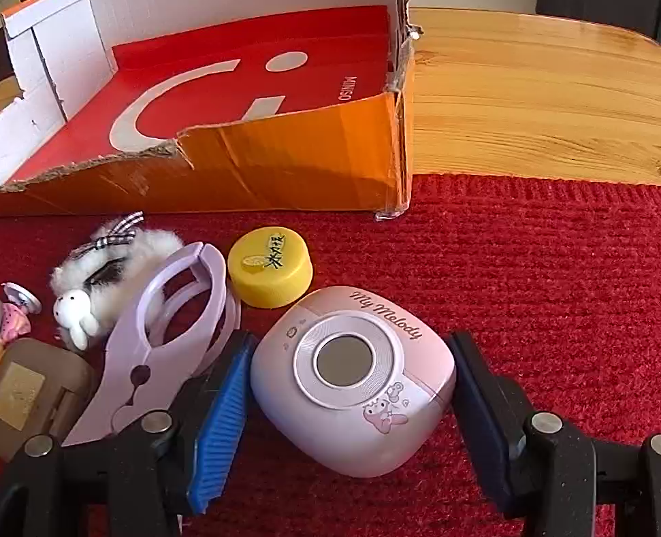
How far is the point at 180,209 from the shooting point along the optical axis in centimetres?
18.4

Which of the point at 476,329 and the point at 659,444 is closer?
the point at 659,444

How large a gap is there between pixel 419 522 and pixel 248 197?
0.441 ft

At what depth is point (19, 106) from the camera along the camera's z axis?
0.801 ft

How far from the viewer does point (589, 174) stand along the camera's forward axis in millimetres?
169

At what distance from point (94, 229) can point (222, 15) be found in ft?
0.776

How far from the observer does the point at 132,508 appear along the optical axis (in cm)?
5.6

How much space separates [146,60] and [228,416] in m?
0.359

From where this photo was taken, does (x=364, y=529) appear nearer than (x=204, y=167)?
Yes

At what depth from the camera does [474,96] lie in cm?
22.7

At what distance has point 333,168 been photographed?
14.8 centimetres

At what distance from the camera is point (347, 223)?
0.170 m

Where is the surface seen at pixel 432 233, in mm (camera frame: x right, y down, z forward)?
(40, -14, 160)

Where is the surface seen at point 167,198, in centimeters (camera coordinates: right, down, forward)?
(-7.2, -3.0, 17.4)

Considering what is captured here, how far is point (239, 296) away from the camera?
0.146m

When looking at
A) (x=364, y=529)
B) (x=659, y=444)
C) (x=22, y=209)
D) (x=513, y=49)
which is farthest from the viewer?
(x=513, y=49)

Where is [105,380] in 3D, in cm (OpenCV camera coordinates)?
(-7.3, 3.7, 11.9)

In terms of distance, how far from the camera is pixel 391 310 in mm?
107

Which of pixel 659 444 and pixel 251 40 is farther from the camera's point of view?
pixel 251 40

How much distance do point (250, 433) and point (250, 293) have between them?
48 millimetres

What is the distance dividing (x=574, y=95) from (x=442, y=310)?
0.190 m

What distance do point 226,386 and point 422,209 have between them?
110mm

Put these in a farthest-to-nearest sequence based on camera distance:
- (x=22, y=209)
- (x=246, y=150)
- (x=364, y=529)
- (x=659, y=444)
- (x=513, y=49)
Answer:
(x=513, y=49) → (x=22, y=209) → (x=246, y=150) → (x=364, y=529) → (x=659, y=444)
